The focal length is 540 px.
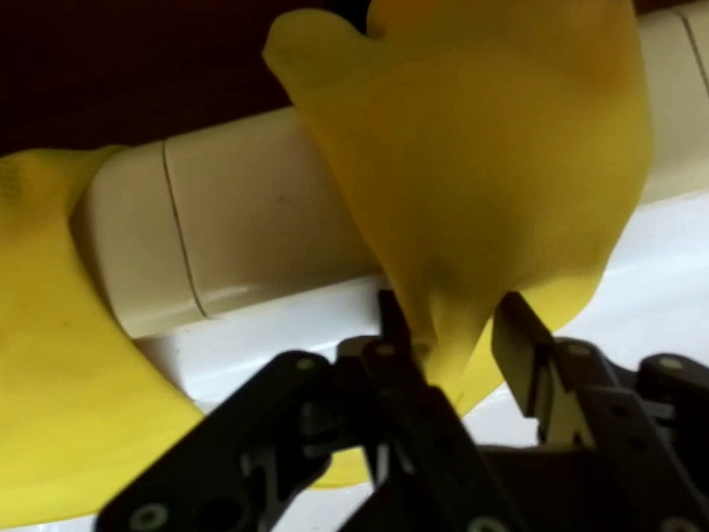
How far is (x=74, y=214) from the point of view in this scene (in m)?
0.153

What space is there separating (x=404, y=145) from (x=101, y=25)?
3.548 ft

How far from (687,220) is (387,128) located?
0.335ft

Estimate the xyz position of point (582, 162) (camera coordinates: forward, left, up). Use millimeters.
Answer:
(139, -58, 26)

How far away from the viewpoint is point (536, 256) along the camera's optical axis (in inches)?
5.83

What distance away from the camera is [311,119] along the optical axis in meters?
0.144

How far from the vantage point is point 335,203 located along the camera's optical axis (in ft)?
0.497

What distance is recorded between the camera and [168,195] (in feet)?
0.503

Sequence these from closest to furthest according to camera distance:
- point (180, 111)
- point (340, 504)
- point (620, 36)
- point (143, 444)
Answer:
1. point (620, 36)
2. point (143, 444)
3. point (340, 504)
4. point (180, 111)

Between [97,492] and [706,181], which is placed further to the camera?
[97,492]

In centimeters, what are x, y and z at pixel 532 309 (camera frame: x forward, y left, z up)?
(15.2, -5.0, -1.2)

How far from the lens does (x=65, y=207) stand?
148mm

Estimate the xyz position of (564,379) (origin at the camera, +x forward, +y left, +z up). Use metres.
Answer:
(0.115, -0.044, -0.024)

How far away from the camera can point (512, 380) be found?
0.153 m

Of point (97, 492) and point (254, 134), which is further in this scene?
point (97, 492)

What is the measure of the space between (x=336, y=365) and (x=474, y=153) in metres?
0.064

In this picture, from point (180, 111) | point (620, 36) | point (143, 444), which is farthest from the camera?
point (180, 111)

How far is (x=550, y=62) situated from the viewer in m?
0.139

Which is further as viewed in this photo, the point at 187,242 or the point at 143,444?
the point at 143,444

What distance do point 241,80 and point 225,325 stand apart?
930 millimetres

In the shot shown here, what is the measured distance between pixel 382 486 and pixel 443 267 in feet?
0.222

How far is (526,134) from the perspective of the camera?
138mm

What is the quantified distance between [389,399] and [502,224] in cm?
6.3
